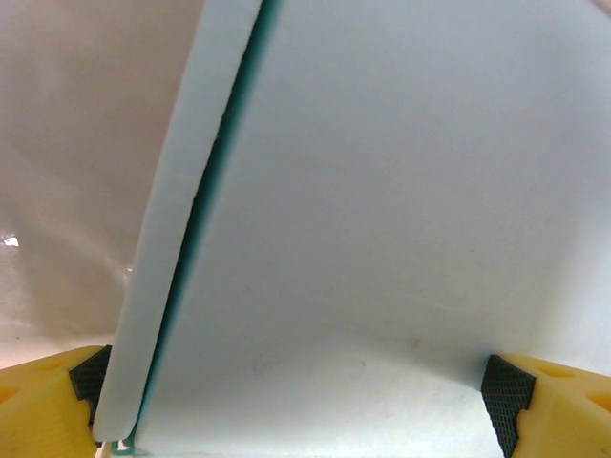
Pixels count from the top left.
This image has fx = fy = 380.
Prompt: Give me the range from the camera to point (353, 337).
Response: 3.3 in

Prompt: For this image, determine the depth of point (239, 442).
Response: 3.2 in

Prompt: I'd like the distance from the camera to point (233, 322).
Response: 2.9 in

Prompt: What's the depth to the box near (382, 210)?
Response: 3.1 in

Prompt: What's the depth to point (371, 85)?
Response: 2.9 in

